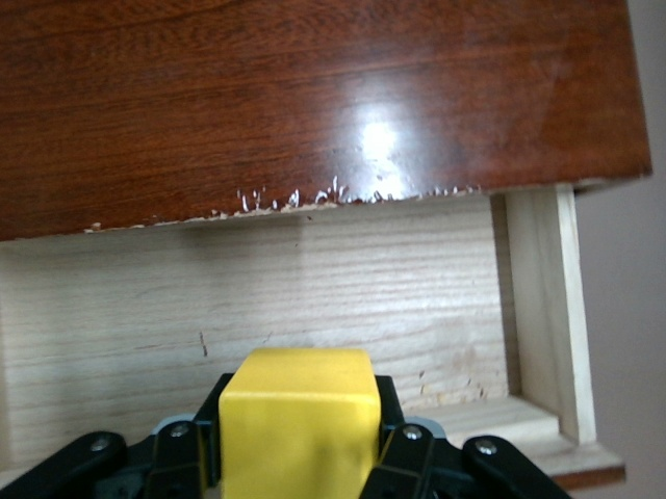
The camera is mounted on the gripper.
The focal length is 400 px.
[request] How far does the camera sit from the yellow block @ [299, 430]?
A. 3in
B. 2in
C. 1in
D. 5in
[reply] D
[request] How far does the camera sit from point [631, 90]?
A. 2in
B. 7in
C. 4in
[reply] B
[request] How far does the camera sit from point [552, 401]?
A. 5in
B. 9in
[reply] B
[request] How far does the camera sit from point [534, 56]?
A. 4in
B. 7in
[reply] B
[request] How far does the camera sit from point [403, 156]?
A. 52in
B. 26in
C. 13in
D. 6in
[reply] D
[request] How far does the camera sit from point [426, 213]?
A. 6in
B. 4in
C. 10in
[reply] C
